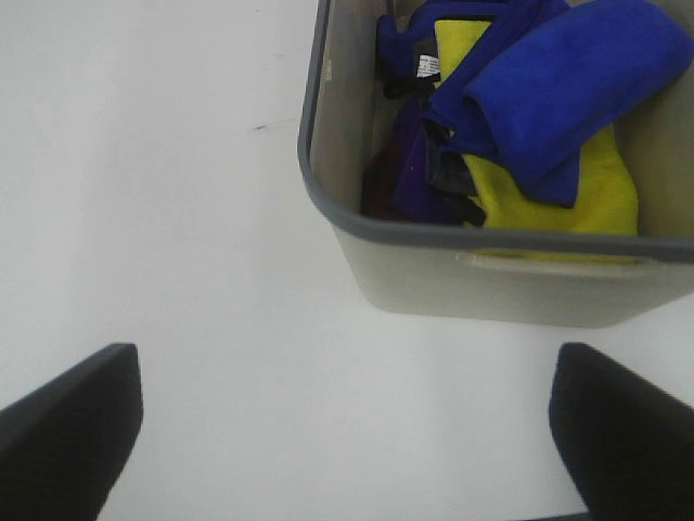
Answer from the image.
Distance, the surface at (114,131) to the yellow towel @ (606,193) in m? Format: JSON
=> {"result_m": 0.439}
Estimate how far from the lens the folded blue towel @ (553,76) is. In m, please. Format: JSON
=> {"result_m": 0.364}
Between the folded blue towel @ (553,76) and the surface at (408,470), what's the distance in m? Format: JSON
=> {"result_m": 0.293}
From the camera, how far is the yellow towel @ (606,193) in m? Format: JSON
=> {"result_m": 0.390}
If I'm looking through this camera, how far away is the surface at (381,123) in m? Format: JSON
=> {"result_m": 0.496}
So how far away from us is the surface at (657,351) in this picture in m? Format: JSON
=> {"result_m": 0.412}
Tell me how far it is between the surface at (650,45) and the surface at (392,367). In m, please. Format: JSON
=> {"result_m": 0.286}
what's the gap in depth from the surface at (650,45) to the surface at (196,274)
In m, please. Format: JSON
=> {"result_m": 0.112}
